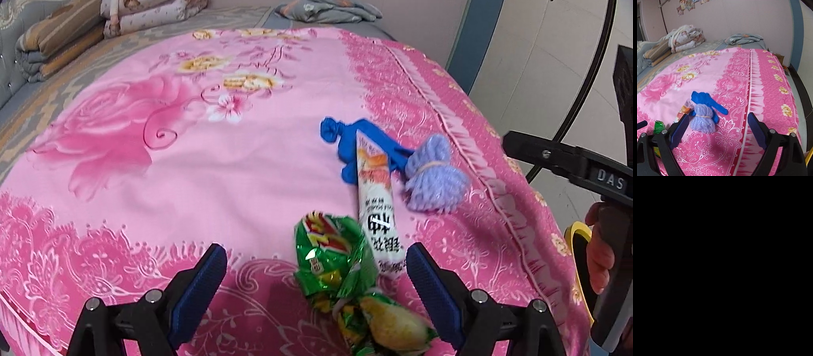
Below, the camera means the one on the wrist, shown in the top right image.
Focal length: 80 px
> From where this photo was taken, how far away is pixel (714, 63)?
About 19.3 inches.
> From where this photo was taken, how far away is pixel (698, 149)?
About 5.7 inches.
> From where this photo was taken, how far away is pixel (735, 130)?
About 7.1 inches.
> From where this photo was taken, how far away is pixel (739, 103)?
About 9.8 inches.
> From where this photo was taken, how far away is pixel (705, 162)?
About 4.7 inches.
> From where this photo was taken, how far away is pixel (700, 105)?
About 7.0 inches.
